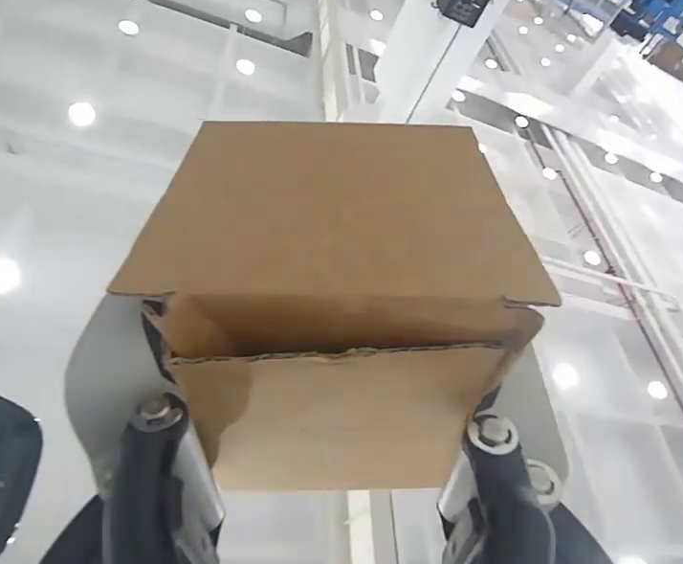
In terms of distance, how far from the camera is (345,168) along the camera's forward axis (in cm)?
11.8

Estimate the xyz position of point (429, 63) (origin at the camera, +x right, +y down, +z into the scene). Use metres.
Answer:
(1.285, -3.202, 6.936)

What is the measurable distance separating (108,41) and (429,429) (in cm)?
765.3

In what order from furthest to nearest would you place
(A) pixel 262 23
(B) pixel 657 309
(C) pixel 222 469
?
(A) pixel 262 23 → (B) pixel 657 309 → (C) pixel 222 469

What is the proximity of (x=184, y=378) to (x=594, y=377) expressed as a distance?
695.8cm

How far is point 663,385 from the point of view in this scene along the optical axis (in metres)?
6.244

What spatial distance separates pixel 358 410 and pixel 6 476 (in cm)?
40.3

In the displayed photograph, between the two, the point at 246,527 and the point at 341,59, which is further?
the point at 341,59

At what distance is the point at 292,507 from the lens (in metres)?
5.014

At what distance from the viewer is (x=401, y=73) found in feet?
23.488

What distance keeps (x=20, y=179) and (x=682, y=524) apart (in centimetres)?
900.2

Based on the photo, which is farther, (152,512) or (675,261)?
(675,261)

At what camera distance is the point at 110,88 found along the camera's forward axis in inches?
240.24

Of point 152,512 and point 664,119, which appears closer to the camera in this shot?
point 152,512

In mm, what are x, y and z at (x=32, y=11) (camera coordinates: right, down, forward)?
(-4063, -3570, 5901)

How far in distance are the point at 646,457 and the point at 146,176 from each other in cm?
742.8

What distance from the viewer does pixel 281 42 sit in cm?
745.4

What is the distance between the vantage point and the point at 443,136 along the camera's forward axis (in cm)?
13.5

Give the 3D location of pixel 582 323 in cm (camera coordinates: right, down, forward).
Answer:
(341.6, 58.2, 649.2)

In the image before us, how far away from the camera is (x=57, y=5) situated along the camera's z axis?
19.946ft

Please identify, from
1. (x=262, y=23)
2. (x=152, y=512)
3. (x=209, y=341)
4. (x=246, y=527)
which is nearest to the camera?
(x=152, y=512)

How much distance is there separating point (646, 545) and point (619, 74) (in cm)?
640.8

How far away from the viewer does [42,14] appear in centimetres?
594.8
